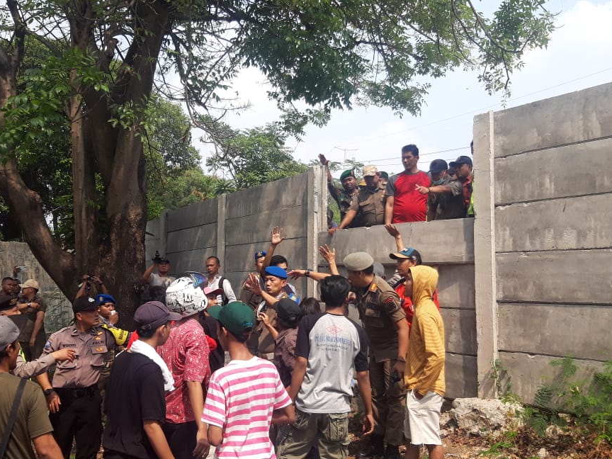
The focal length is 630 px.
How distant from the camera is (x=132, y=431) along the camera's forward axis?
11.2 feet

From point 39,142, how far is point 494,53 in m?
6.93

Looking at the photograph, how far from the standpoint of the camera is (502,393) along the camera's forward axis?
5.79m

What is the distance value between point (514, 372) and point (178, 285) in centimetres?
330

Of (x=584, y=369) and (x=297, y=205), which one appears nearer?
(x=584, y=369)

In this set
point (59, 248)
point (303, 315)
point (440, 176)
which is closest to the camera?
point (303, 315)

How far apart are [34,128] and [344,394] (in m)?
4.88

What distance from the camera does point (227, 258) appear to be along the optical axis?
10200 millimetres

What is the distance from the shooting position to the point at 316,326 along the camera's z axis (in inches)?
175

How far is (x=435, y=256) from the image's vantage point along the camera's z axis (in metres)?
6.47

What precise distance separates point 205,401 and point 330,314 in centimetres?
147

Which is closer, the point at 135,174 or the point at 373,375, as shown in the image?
the point at 373,375

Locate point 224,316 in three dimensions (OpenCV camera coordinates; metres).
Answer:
(-0.45, 0.49, 3.50)

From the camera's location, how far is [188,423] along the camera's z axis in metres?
3.86

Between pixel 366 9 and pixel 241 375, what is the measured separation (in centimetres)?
746

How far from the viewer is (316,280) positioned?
6702 mm

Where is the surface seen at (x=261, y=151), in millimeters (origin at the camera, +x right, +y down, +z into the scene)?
(-1231, -2114, 17161)

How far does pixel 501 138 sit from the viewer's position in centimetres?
614

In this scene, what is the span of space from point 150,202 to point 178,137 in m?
3.24

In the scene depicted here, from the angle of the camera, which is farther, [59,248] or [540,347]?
[59,248]

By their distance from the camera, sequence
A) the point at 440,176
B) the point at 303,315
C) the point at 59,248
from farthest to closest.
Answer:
1. the point at 59,248
2. the point at 440,176
3. the point at 303,315

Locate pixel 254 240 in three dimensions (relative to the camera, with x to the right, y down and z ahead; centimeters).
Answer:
(-77, 16, 936)

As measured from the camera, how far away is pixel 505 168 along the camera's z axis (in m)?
6.05
